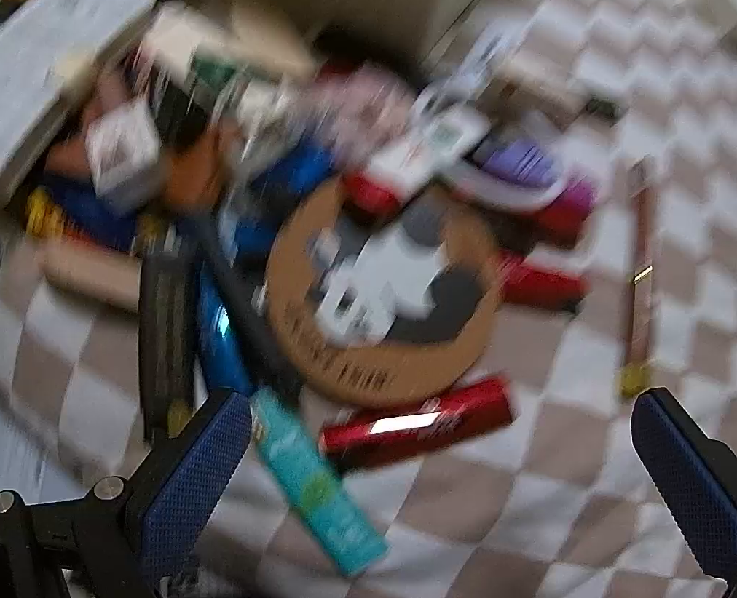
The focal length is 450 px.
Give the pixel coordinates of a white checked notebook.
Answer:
(33, 76)

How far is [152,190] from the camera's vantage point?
176 mm

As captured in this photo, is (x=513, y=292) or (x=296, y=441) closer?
(x=296, y=441)

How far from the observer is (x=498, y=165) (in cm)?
19.6

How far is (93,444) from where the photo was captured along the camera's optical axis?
0.562ft

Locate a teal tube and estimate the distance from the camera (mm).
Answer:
(317,479), 165 mm

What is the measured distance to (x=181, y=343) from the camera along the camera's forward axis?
165 mm

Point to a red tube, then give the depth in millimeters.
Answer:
(419, 421), 174 millimeters

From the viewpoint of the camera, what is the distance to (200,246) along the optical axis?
173mm

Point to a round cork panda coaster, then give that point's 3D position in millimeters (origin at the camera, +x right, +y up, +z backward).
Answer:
(386, 286), at (7, 5, -181)

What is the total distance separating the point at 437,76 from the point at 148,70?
0.154 m

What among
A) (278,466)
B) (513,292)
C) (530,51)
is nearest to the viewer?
(278,466)

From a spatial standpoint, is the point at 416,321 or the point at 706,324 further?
the point at 706,324

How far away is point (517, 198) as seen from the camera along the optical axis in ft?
0.636

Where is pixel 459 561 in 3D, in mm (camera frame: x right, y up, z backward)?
(34, -113, -166)

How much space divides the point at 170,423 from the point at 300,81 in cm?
16.5

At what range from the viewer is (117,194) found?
16.7cm

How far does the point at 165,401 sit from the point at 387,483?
94 millimetres

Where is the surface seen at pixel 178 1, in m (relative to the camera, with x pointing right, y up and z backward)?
(-0.137, 0.190, -0.231)

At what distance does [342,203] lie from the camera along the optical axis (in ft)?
0.606

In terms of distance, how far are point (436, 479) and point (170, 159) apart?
177 mm
